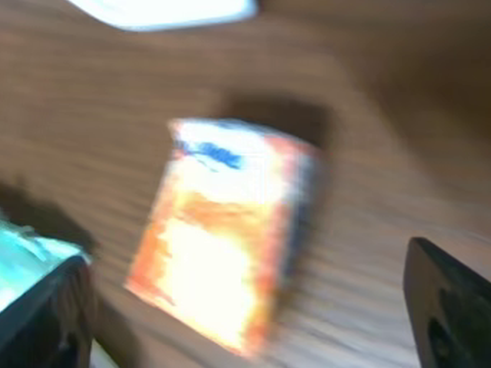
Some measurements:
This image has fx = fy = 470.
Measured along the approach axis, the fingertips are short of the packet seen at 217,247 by 5.3 cm.
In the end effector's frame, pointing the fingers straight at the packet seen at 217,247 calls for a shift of 0.7 cm left and 3.4 cm down.
